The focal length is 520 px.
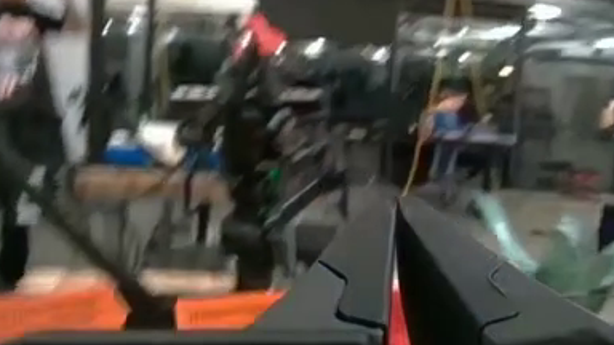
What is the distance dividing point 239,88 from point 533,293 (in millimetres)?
646

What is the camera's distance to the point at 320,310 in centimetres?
6.4

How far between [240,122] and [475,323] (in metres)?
0.65

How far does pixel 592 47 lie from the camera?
3658 millimetres

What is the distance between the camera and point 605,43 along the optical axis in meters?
3.65

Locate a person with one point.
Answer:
[13, 27]

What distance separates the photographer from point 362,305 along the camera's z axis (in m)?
0.06

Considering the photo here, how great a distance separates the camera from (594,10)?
11.952 ft

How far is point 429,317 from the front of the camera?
0.08 metres

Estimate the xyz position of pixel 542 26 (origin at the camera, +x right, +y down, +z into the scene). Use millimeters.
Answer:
(1742, -1079, 3644)

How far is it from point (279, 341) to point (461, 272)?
41 mm

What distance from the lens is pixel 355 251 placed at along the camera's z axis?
80 mm

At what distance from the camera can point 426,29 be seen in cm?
358.4

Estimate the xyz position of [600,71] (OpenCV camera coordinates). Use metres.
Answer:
(2.189, -0.753, 3.659)
